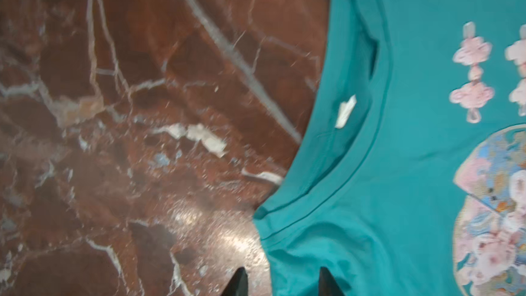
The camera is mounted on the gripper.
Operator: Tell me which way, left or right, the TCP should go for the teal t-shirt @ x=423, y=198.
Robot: right
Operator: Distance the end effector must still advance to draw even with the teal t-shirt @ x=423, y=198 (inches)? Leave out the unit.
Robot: 3.2
